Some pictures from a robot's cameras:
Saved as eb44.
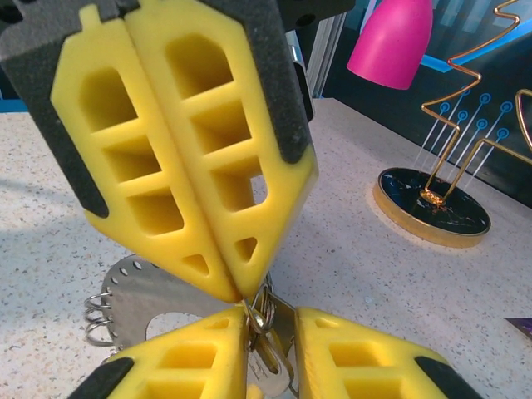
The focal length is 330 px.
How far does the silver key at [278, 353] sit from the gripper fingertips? About 11 mm.
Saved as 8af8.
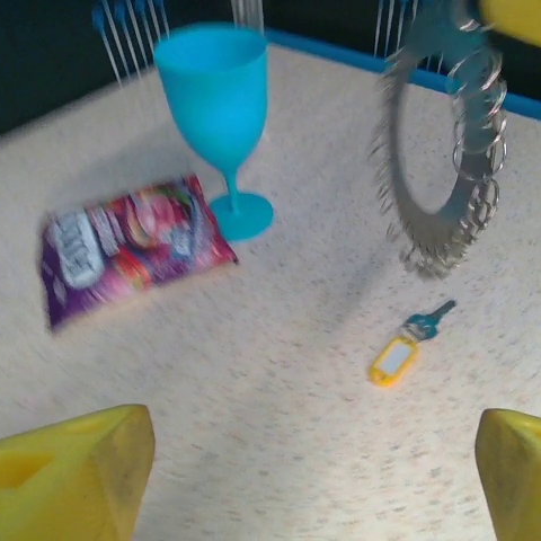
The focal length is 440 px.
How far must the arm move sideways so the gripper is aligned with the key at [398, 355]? Just about 65 mm right.
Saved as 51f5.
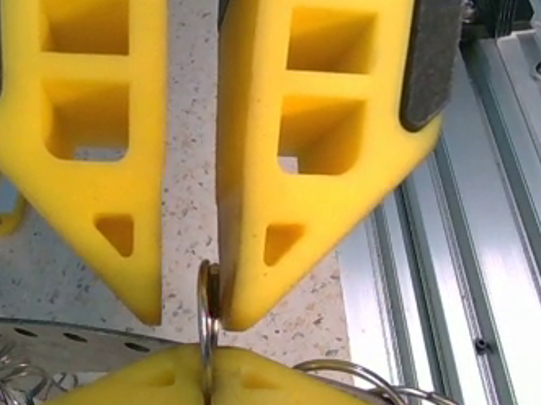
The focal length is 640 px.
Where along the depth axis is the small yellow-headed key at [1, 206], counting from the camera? The small yellow-headed key at [1, 206] sits about 313 mm away.
